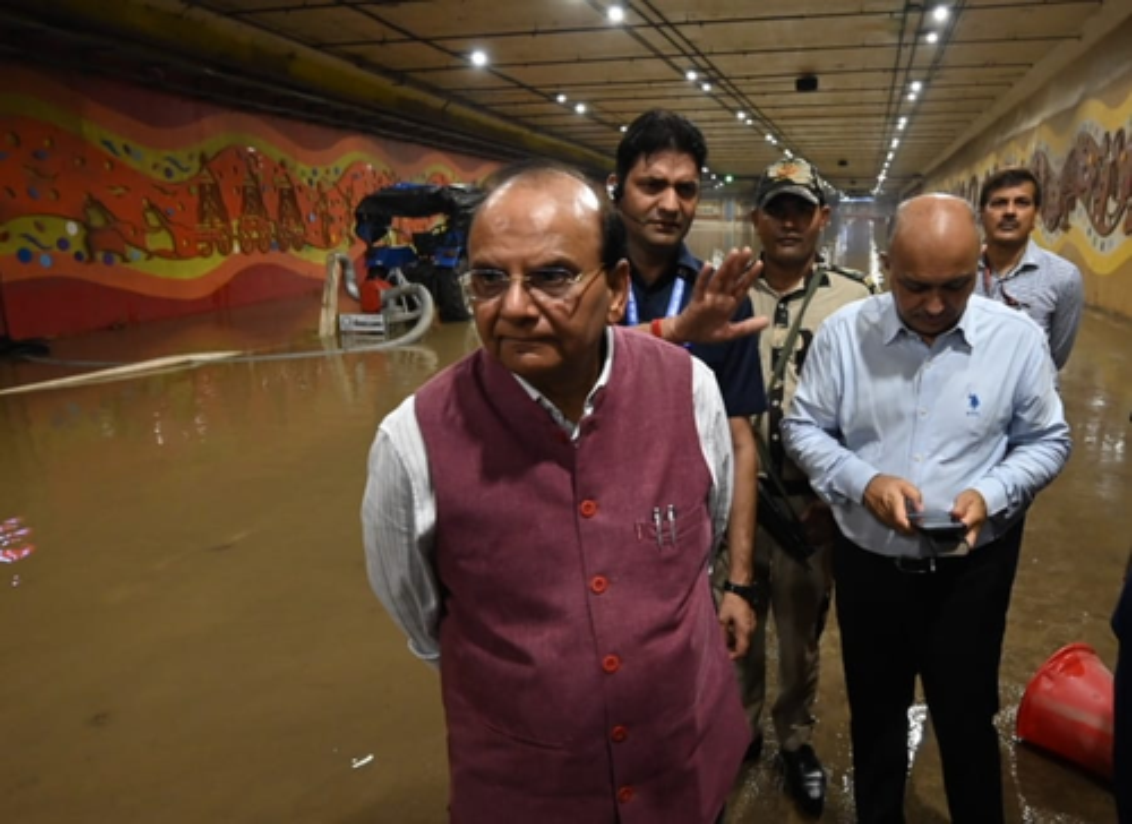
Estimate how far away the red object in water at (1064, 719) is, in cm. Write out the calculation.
Opposite edges: (1081, 642), (1081, 768)
Real size ≈ 35.4 cm
Size in the image = 768 - 642 = 126 px
Focal length ≈ 750 px
Depth = focal length · real size / size in the image = 750 · 35.4 / 126 = 210.7 cm
